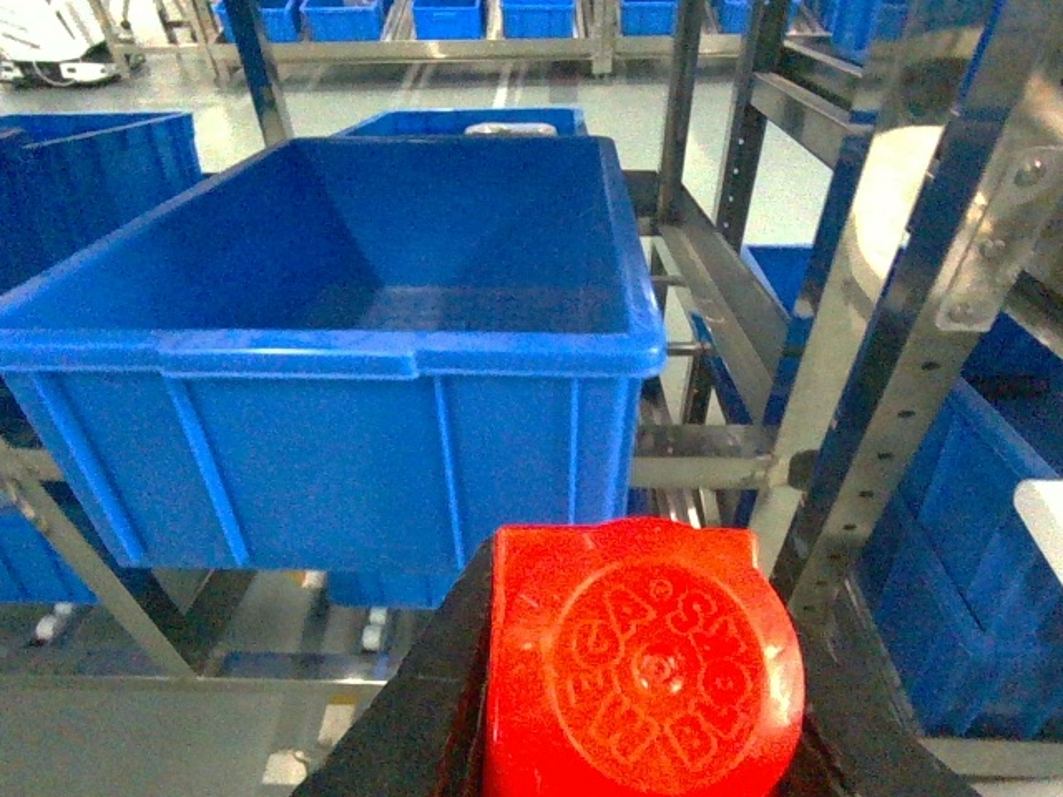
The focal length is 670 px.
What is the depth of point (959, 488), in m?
0.594
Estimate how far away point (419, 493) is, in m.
0.357
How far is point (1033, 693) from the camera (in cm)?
60.0
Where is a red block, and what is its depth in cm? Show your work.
Pixel: (648, 676)
Edge pixels: (490, 657), (799, 657)
Apparent size = 799 - 490 = 309 px
Real size ≈ 3.0 cm
Depth = focal length · real size / apparent size = 670 · 3.0 / 309 = 6.5 cm
